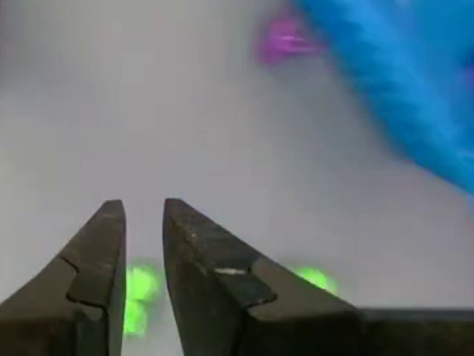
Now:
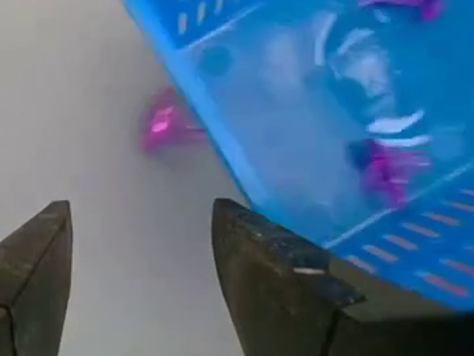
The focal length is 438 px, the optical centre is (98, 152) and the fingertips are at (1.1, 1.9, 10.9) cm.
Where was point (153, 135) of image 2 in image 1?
[271, 50]
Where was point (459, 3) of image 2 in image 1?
out of view
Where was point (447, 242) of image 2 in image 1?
out of view
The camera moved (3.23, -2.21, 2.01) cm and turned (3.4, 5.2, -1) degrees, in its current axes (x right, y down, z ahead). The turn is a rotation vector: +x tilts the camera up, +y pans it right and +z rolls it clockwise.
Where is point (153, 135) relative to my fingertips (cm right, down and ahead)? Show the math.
Match in image 1: (271, 50)
Lens distortion: small
Without the rotation = (271, 50) rotated by (-3.4, -5.2, 1) degrees = (226, 82)
Disparity in x = 226 - 153 = 73 px
Pixels from centre = 226 - 98 = 128 px
Depth = (focal length * move right - pixels from centre * move ahead) / disparity = (438 * 3.23 - 128 * 2.01) / 73 = (1414.74 - 257.28) / 73 = 1157.46 / 73 = 15.9 cm
Right of the camera = (x - centre x) * depth / focal length = (153 - 98) * 15.9 / 438 = 2.0 cm
Down from the camera = (y - centre y) * depth / focal length = (135 - 152) * 15.9 / 438 = -0.6 cm
Offset = (right, down, depth) - fingertips = (2.0, -0.6, 15.9) - (1.1, 1.9, 10.9) = (0.9, -2.5, 5.0) cm
Would the fingertips close on that exact spot? no
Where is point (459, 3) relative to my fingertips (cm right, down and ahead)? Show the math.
Match in image 1: out of view, so can't triangulate
Depth by eye ≈ 14.8 cm
Right of the camera ≈ 12.4 cm
Down from the camera ≈ -5.1 cm
Offset = (right, down, depth) - fingertips = (12.4, -5.1, 14.8) - (1.1, 1.9, 10.9) = (11.3, -7.0, 3.9) cm
Would the fingertips close on that exact spot? no
